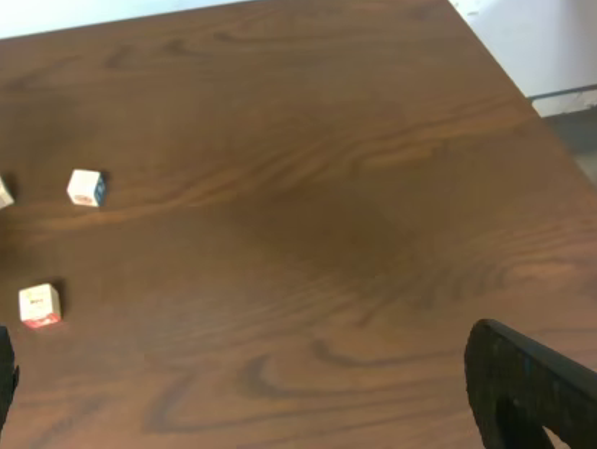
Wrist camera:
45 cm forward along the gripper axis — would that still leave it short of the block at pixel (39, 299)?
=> no
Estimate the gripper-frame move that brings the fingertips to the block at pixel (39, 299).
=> The gripper should go 19.0 cm to the left, 21.8 cm down and 29.5 cm forward.
